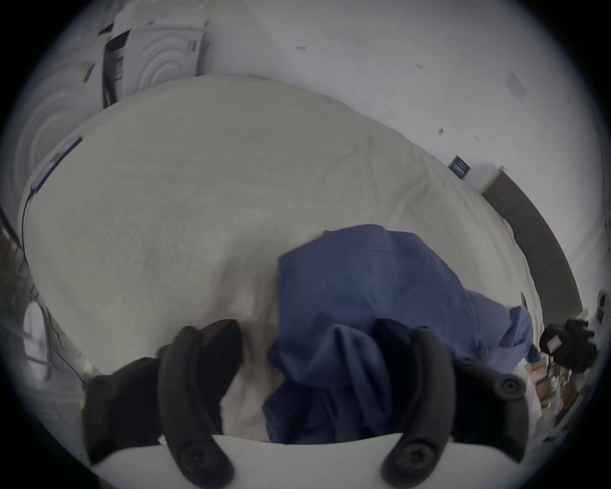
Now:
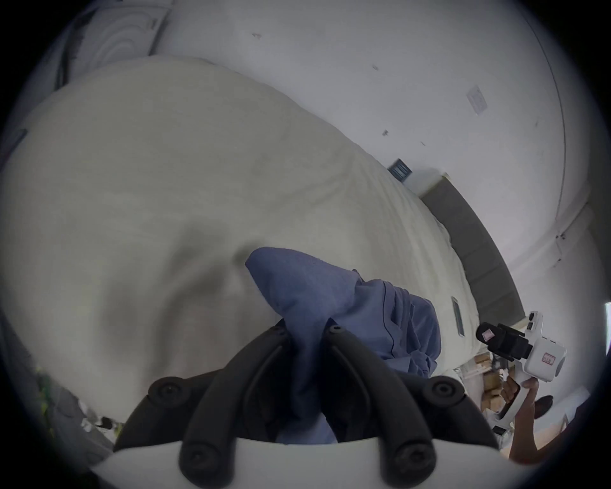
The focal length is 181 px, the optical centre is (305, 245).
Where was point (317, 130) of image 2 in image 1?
[384, 133]
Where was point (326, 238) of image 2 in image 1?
[433, 231]
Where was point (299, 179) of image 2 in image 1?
[396, 178]
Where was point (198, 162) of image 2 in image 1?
[312, 159]
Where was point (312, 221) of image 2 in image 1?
[419, 215]
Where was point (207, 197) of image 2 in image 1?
[336, 191]
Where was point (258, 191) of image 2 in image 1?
[373, 187]
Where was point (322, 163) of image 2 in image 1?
[404, 163]
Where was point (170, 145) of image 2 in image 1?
[278, 143]
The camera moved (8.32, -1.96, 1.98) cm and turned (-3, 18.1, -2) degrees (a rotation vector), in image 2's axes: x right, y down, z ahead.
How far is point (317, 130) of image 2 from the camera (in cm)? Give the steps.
Same point in image 1: (384, 133)
Lens distortion: too large to triangulate
Depth by eye ≈ 56.6 cm
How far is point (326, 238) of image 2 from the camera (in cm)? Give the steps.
Same point in image 1: (433, 231)
Lens distortion: too large to triangulate
Depth by eye ≈ 26.0 cm
